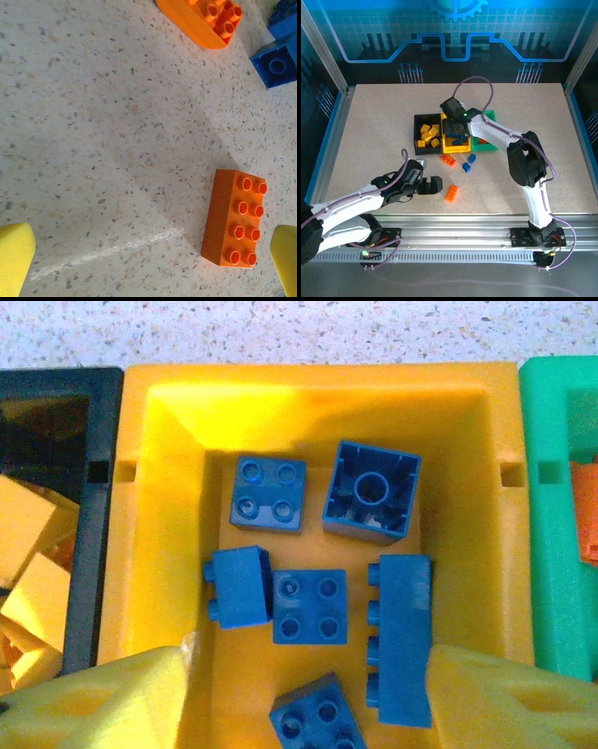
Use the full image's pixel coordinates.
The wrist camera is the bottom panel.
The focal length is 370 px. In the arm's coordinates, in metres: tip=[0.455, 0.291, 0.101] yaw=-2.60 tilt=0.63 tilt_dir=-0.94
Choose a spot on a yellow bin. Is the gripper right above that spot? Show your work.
Yellow bin: at (168, 488)
Spot straight below the gripper: (314, 636)
Offset right in the picture ~ -0.047 m
Offset up in the picture ~ 0.054 m
Picture right, in the arm's axes = (cos(yaw), sin(yaw)) = (cos(-2.60), sin(-2.60)) = (-0.857, -0.516)
Picture up, in the arm's axes = (-sin(yaw), cos(yaw)) = (0.516, -0.857)
Move = offset right * picture right + offset up * picture up = -0.047 * (-0.857, -0.516) + 0.054 * (0.516, -0.857) = (0.068, -0.022) m
Target = tip + move = (0.455, 0.291) + (0.068, -0.022) = (0.523, 0.269) m
Distance to move = sqrt(0.068**2 + (-0.022)**2) = 0.071 m
Lined up (within 0.02 m)? 0.071 >= 0.02, so no
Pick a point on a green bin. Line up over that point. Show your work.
Green bin: at (551, 581)
Spot straight below the gripper: (314, 636)
Offset right in the picture ~ 0.066 m
Offset up in the picture ~ 0.021 m
Picture right, in the arm's axes = (cos(yaw), sin(yaw)) = (cos(-2.60), sin(-2.60)) = (-0.857, -0.516)
Picture up, in the arm's axes = (-sin(yaw), cos(yaw)) = (0.516, -0.857)
Move = offset right * picture right + offset up * picture up = 0.066 * (-0.857, -0.516) + 0.021 * (0.516, -0.857) = (-0.046, -0.052) m
Target = tip + move = (0.455, 0.291) + (-0.046, -0.052) = (0.409, 0.239) m
Distance to move = sqrt((-0.046)**2 + (-0.052)**2) = 0.069 m
Lined up before moving (within 0.02 m)? 0.069 >= 0.02, so no
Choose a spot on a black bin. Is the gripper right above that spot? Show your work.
Black bin: at (93, 469)
Spot straight below the gripper: (314, 636)
Offset right in the picture ~ -0.064 m
Offset up in the picture ~ 0.056 m
Picture right, in the arm's axes = (cos(yaw), sin(yaw)) = (cos(-2.60), sin(-2.60)) = (-0.857, -0.516)
Picture up, in the arm's axes = (-sin(yaw), cos(yaw)) = (0.516, -0.857)
Move = offset right * picture right + offset up * picture up = -0.064 * (-0.857, -0.516) + 0.056 * (0.516, -0.857) = (0.084, -0.015) m
Target = tip + move = (0.455, 0.291) + (0.084, -0.015) = (0.539, 0.276) m
Distance to move = sqrt(0.084**2 + (-0.015)**2) = 0.085 m
Lined up (within 0.02 m)? 0.085 >= 0.02, so no
